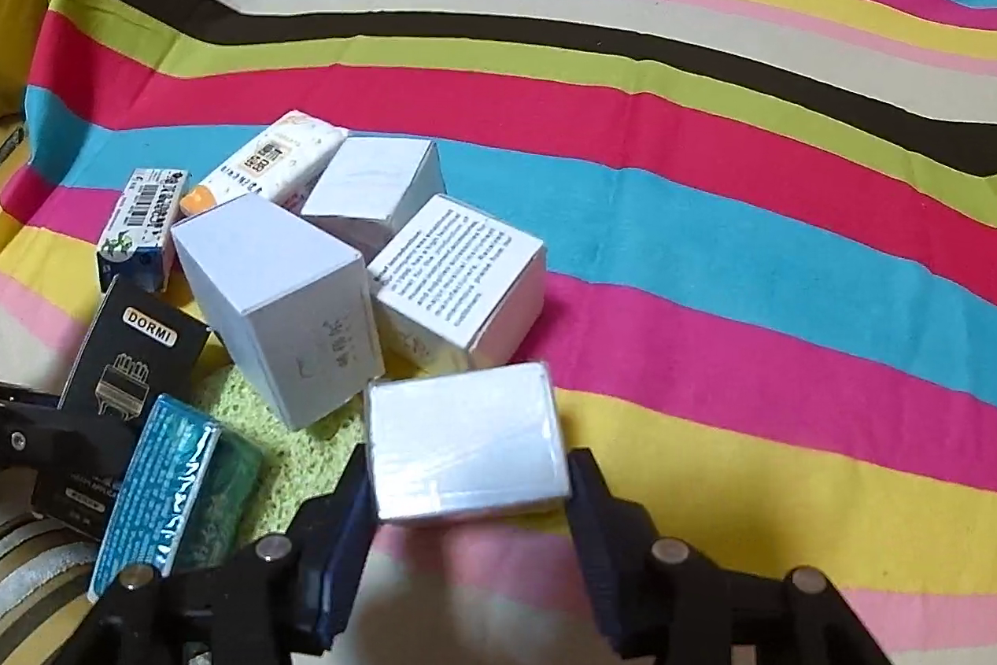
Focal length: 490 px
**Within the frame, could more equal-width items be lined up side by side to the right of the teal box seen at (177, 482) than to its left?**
yes

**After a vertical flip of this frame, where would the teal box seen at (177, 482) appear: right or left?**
left

